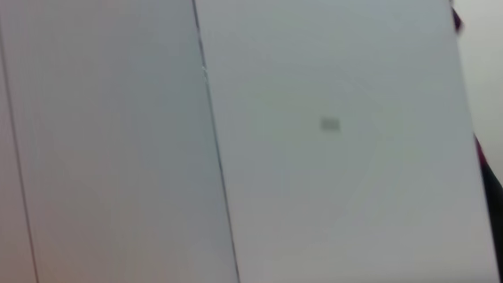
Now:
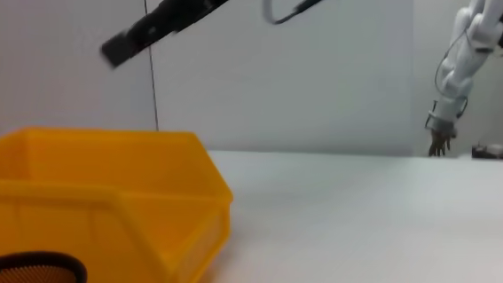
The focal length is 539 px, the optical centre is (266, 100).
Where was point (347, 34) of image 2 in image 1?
[411, 165]
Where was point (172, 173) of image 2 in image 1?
out of view
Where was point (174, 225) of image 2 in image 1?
out of view
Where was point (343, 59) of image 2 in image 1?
[412, 190]
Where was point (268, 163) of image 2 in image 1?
out of view
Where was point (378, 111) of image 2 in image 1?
[456, 240]
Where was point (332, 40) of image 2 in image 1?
[397, 172]
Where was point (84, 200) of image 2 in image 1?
out of view
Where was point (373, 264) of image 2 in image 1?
out of view
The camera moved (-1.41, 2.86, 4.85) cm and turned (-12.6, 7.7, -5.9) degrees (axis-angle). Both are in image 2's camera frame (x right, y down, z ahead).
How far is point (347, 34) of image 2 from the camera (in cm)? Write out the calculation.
In image 1: (411, 165)
Lens distortion: small
With the camera's turn undone = (411, 165) rotated by (12.6, -7.7, 5.9) degrees = (334, 56)
Parallax in y = 56 − 34 = 22 px
Pixels from centre = 56 − 100 = -44 px
Depth = (focal length × move down − pixels from centre × move ahead) ÷ parallax = (539 × 2.86 − (-44) × 4.85) ÷ 22 = (1541.54 − (-213.4)) ÷ 22 = 1754.94 ÷ 22 = 79.8 cm
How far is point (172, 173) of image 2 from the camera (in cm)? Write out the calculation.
In image 1: out of view, so can't triangulate
Estimated depth ≈ 51.0 cm
